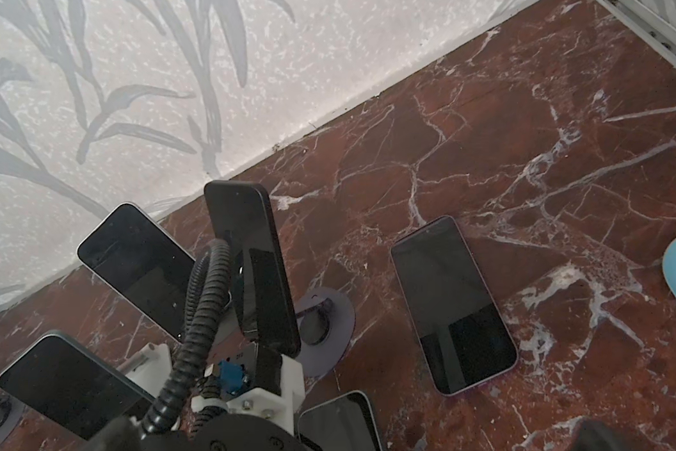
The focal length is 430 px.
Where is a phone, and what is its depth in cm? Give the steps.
Position in the image: (470, 353)
Edges: (411, 233), (483, 381)
Size in the image = sqrt((483 - 411)^2 + (381 - 233)^2) = 165 px
True size ≈ 14.1 cm
Depth = focal length * true size / size in the image = 430 * 14.1 / 165 = 36.7 cm
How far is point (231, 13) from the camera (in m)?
0.545
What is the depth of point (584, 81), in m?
0.446
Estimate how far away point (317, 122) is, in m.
0.655
